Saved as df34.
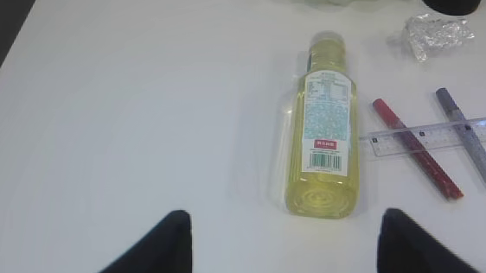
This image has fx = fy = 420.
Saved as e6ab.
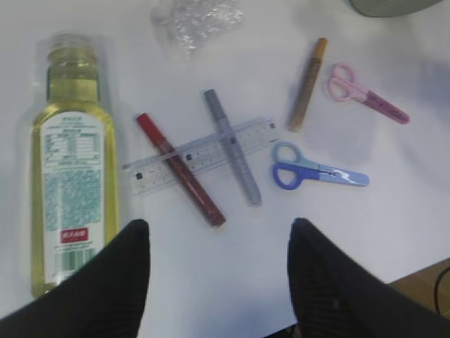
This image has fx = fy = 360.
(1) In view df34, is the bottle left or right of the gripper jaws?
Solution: Right
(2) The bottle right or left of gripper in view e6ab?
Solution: Left
